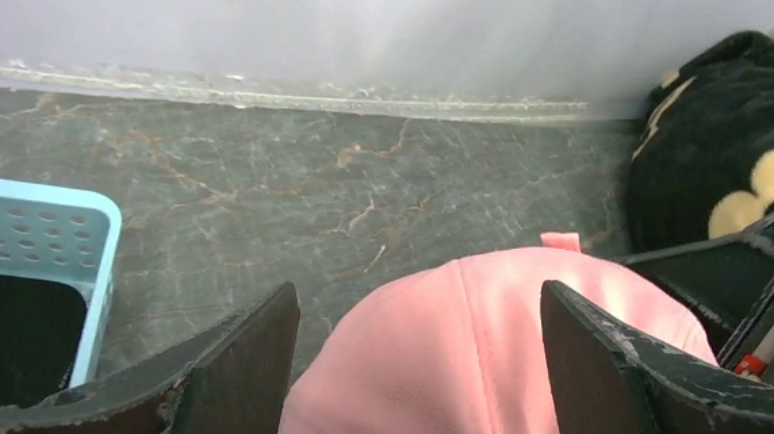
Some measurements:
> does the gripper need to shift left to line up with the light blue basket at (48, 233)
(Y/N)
Y
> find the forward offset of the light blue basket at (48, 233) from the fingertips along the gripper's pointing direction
Estimated 109mm.
